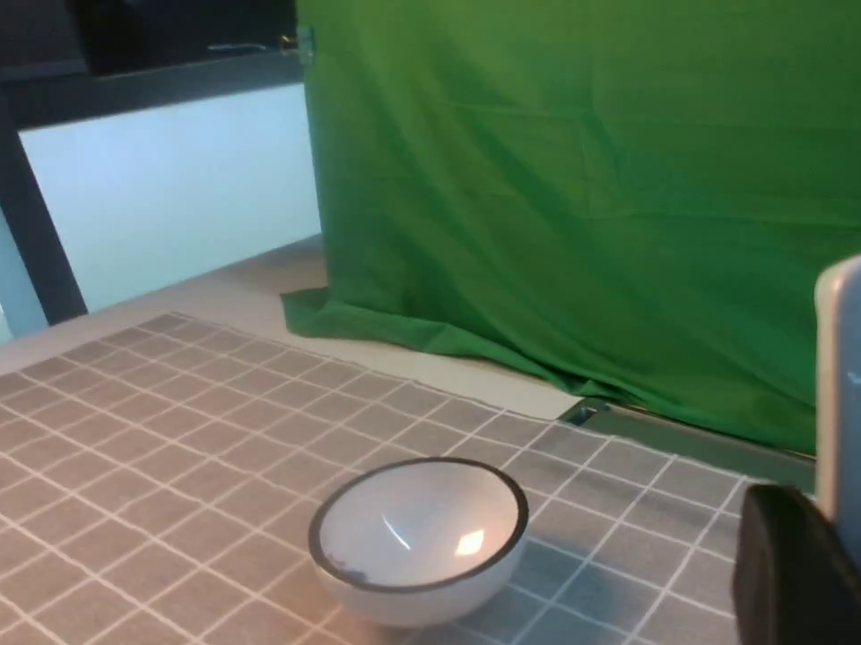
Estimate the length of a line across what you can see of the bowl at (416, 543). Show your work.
True span ≈ 10.5 cm
Edges: (317, 568), (527, 515)
Apparent span = √((527 − 317)² + (568 − 515)²) = 217 px
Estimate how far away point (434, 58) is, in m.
0.628
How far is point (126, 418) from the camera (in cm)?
64.1
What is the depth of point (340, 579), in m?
0.383
